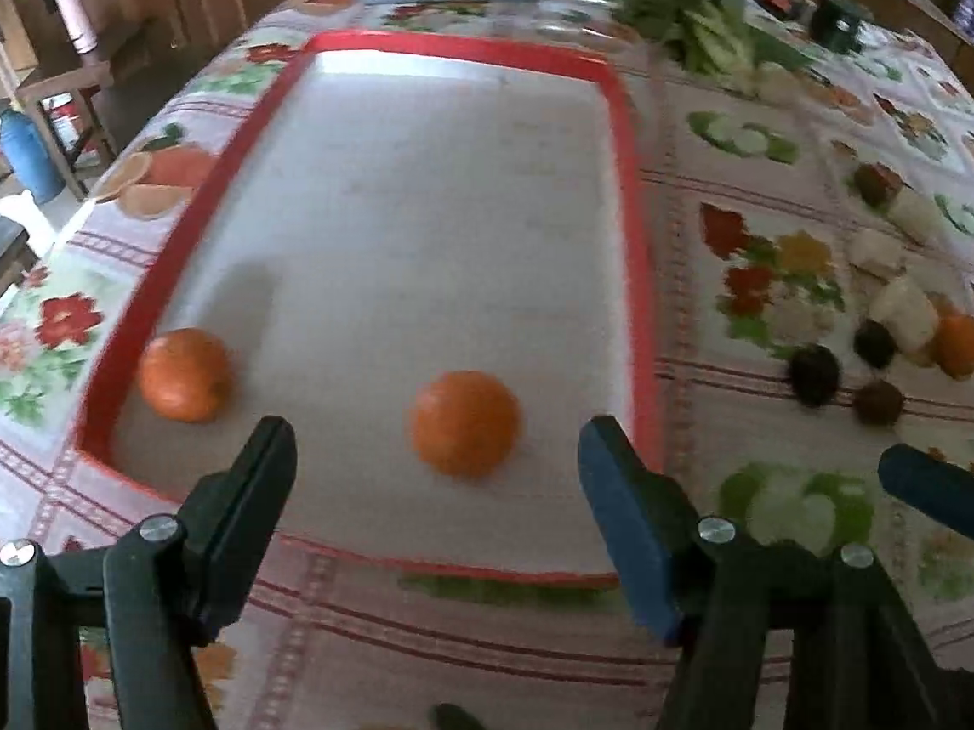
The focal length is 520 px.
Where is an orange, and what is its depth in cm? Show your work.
Pixel: (464, 421)
Endpoints: (412, 410), (517, 436)
Apparent size = √((517 − 412)² + (436 − 410)²) = 108 px
Actual size ≈ 3.5 cm
Depth = focal length × actual size / apparent size = 520 × 3.5 / 108 = 16.9 cm
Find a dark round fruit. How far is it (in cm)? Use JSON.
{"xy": [814, 370], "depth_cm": 17.7}
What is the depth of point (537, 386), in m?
0.196
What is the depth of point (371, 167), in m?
0.273
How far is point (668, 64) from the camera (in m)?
0.349
